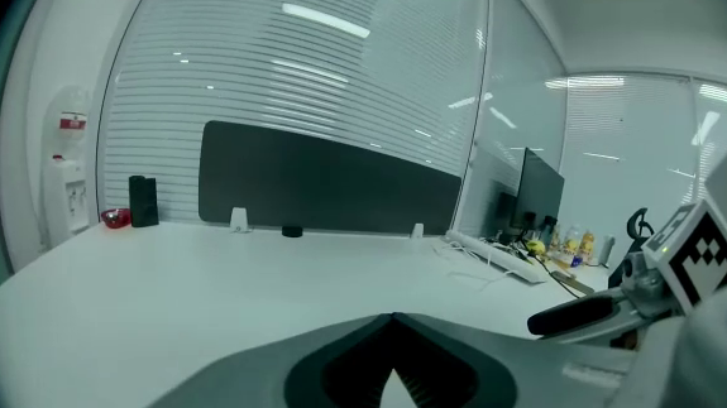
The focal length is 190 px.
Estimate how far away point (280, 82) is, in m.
0.37
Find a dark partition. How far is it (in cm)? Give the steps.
Position in the image: (317, 181)
Edge pixels: (323, 230), (333, 142)
Apparent size = sqrt((333 - 323)^2 + (230 - 142)^2) = 89 px
True size: about 23.2 cm
Distance = focal length * true size / apparent size = 190 * 23.2 / 89 = 49.5 cm
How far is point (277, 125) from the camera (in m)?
0.40
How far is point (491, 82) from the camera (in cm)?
66.9
